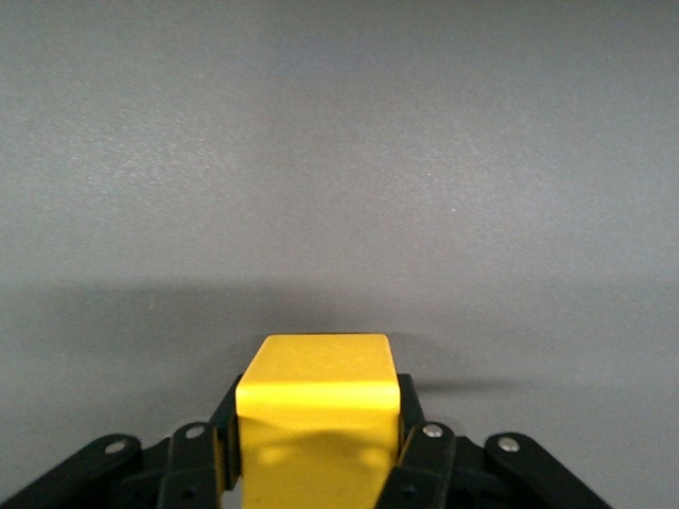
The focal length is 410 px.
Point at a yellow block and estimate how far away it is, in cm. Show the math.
Pixel: (319, 397)
Endpoints: (239, 421), (398, 421)
Size in pixels = 398 - 239 = 159 px
True size ≈ 4.6 cm
Distance from the camera = focal length · true size / size in pixels = 410 · 4.6 / 159 = 11.9 cm
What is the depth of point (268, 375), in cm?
12.6
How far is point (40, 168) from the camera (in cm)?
17.6
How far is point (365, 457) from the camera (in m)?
0.119
